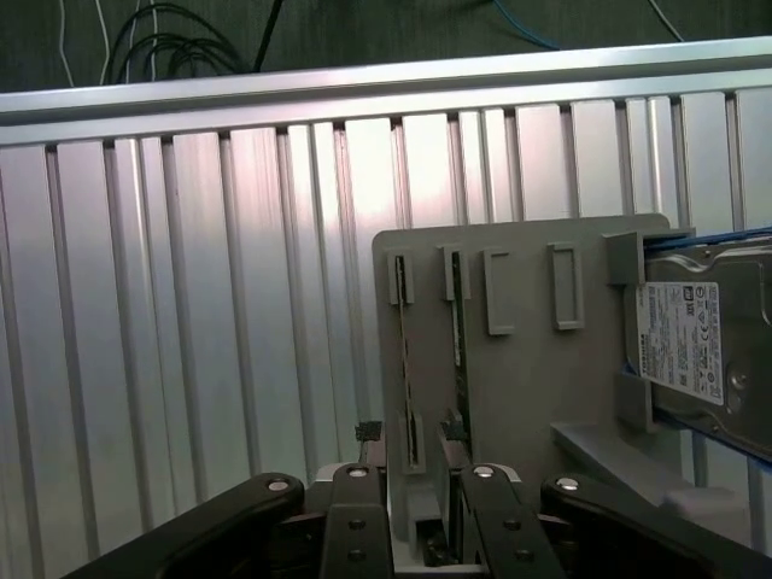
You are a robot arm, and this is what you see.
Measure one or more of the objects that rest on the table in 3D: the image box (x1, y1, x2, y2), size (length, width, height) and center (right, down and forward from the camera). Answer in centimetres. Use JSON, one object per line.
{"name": "gray plastic holder", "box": [614, 373, 660, 433], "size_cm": [3.4, 0.9, 4.3], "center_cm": [16.1, 7.2, 31.2]}

